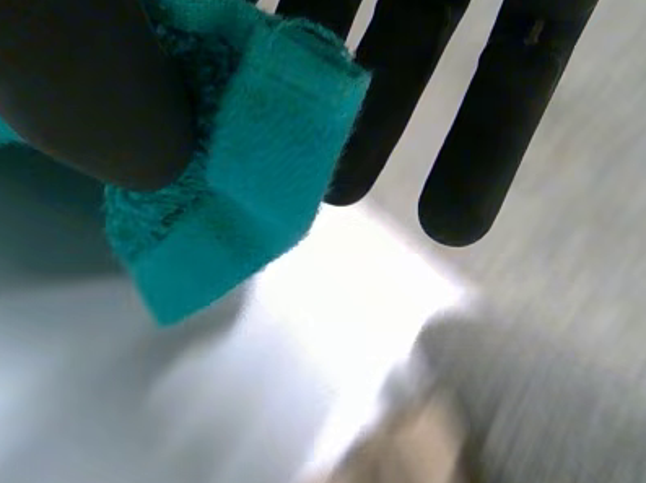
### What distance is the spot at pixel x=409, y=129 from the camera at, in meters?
Approximately 0.580 meters.

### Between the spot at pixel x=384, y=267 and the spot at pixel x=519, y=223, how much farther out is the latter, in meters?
About 0.086 meters further away.

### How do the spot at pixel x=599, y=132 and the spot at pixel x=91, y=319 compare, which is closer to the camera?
The spot at pixel x=91, y=319 is in front.

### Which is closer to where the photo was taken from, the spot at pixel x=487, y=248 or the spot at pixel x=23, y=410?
The spot at pixel x=23, y=410 is the nearer one.

